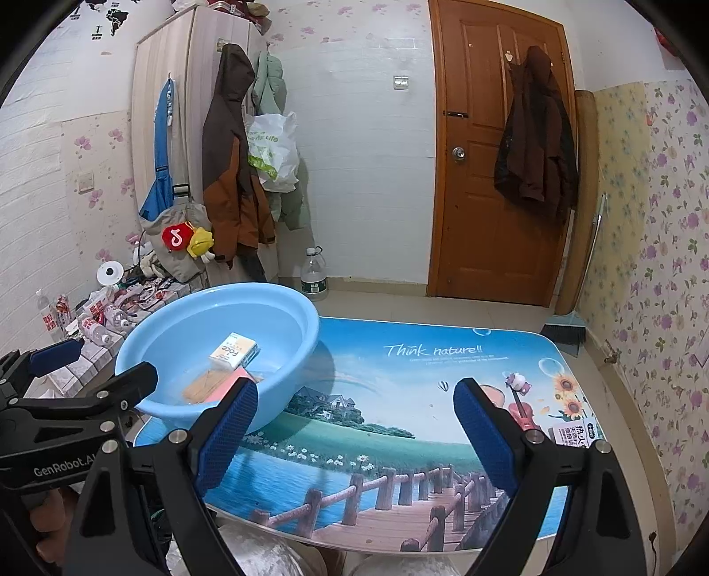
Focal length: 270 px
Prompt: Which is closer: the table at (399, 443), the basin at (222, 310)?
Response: The table

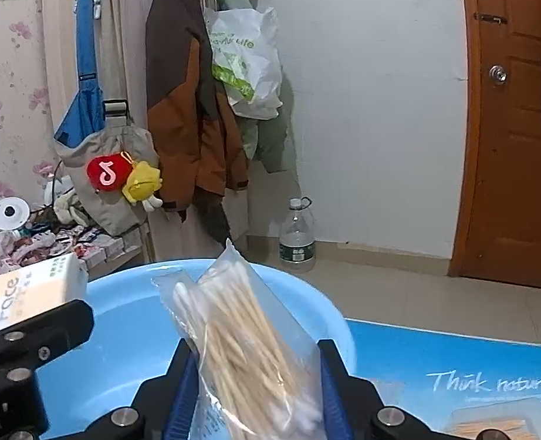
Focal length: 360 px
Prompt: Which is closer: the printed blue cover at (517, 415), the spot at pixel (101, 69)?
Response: The printed blue cover at (517, 415)

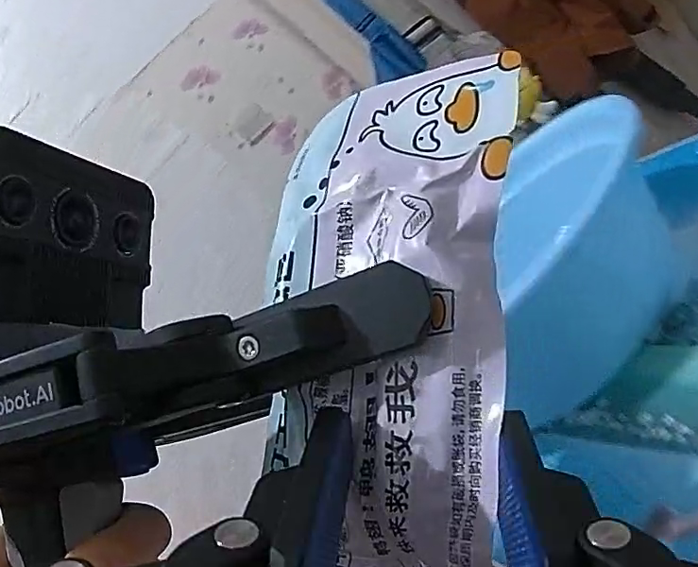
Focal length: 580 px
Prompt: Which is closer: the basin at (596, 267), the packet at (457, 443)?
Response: The packet

